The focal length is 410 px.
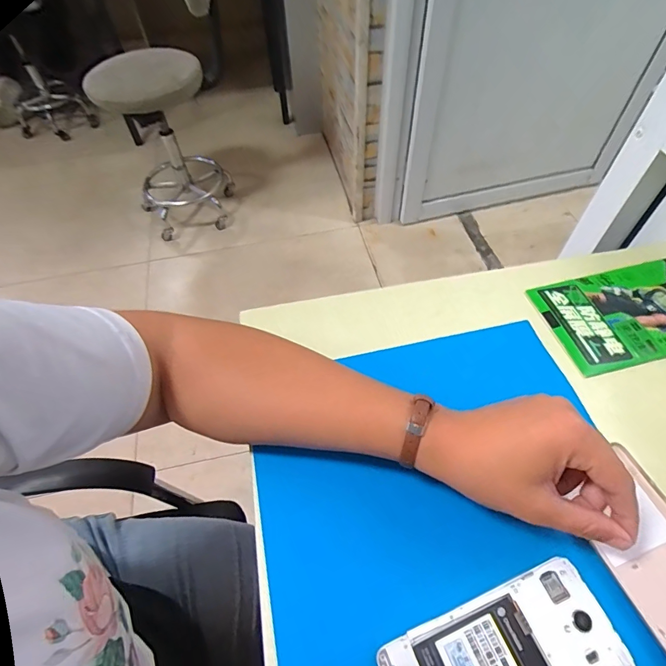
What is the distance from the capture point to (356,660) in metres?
0.263

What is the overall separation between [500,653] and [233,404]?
239 mm

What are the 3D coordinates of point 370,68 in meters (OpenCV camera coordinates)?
(0.110, -0.771, 1.204)

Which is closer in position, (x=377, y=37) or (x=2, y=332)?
(x=2, y=332)

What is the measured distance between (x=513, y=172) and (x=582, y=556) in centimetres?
156.7

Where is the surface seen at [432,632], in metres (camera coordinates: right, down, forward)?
(0.064, 0.193, 0.266)

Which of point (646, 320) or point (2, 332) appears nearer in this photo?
point (2, 332)

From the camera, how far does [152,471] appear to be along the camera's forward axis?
54.8cm

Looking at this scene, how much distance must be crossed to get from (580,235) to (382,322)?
1.073 feet

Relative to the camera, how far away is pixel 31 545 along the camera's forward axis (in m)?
0.224

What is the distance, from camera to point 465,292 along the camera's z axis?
0.431m

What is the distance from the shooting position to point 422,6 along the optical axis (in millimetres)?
1066

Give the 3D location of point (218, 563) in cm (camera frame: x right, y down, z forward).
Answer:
(-12.7, 25.3, 45.6)

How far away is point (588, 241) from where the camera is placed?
1.761ft

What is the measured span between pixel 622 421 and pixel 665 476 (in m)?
0.048

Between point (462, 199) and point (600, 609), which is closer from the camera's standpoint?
point (600, 609)

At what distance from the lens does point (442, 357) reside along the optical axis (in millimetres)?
403

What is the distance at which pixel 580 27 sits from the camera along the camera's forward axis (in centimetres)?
123.5

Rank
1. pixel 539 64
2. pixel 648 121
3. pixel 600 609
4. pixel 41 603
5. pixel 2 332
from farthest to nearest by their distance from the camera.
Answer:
1. pixel 539 64
2. pixel 648 121
3. pixel 600 609
4. pixel 2 332
5. pixel 41 603

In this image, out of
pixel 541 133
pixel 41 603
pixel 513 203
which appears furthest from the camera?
pixel 513 203

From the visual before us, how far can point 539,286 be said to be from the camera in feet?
1.423

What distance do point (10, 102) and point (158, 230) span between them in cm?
105.2

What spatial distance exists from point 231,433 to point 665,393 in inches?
14.67
